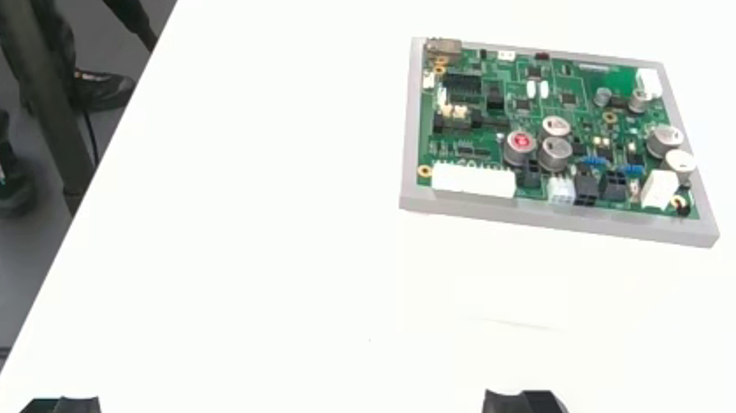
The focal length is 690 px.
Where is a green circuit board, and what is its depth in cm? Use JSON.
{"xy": [482, 109], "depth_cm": 50.1}
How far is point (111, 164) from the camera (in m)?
0.650
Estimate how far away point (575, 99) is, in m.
0.511
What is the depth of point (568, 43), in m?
0.789
